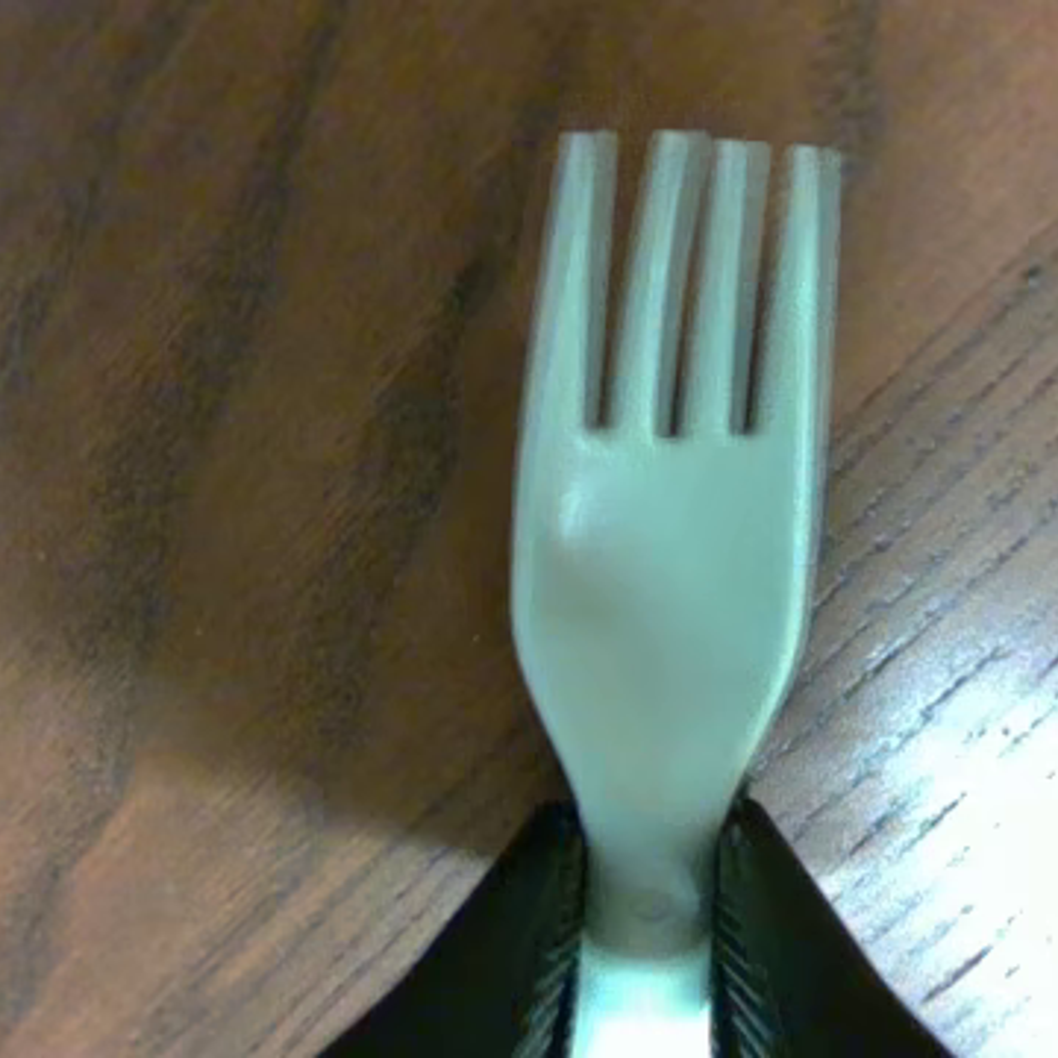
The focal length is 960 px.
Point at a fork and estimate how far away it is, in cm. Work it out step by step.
Pixel: (668, 474)
Edges: (511, 583), (807, 607)
Size in the image = √((807 − 511)² + (607 − 583)²) = 297 px
Physical size ≈ 2.7 cm
Depth = focal length × physical size / size in the image = 960 × 2.7 / 297 = 8.7 cm
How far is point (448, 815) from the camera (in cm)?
9.7
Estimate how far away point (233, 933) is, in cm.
10.2
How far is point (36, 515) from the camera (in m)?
0.090
